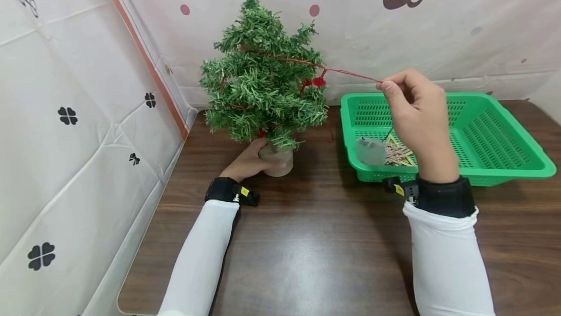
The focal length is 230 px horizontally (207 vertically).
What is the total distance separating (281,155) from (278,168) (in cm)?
4.1

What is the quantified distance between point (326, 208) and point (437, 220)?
223 mm

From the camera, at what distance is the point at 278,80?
399 millimetres

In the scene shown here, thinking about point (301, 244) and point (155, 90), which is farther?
point (155, 90)

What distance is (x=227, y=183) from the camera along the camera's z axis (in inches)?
19.08

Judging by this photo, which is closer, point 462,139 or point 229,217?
point 229,217

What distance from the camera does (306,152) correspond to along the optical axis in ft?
2.00

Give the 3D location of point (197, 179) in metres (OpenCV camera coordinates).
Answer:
(-0.200, 0.058, 0.562)

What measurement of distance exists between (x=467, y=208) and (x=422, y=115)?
142 mm

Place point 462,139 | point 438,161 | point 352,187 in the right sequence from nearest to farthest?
1. point 438,161
2. point 352,187
3. point 462,139

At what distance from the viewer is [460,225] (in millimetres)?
301

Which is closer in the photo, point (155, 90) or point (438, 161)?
point (438, 161)

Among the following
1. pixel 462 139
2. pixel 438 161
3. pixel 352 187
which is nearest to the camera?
pixel 438 161

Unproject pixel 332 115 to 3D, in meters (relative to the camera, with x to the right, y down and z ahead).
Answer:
(0.152, -0.139, 0.687)

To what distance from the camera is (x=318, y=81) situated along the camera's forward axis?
0.34 m

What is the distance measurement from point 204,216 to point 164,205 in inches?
6.17

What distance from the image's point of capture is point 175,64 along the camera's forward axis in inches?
21.92

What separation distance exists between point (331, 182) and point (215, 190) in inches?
10.14

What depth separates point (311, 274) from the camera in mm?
419

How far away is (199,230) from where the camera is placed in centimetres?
41.0

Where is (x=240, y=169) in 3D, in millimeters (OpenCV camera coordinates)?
(-87, 28, 506)

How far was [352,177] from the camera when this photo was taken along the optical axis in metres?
0.55

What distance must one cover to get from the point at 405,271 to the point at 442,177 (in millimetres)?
224
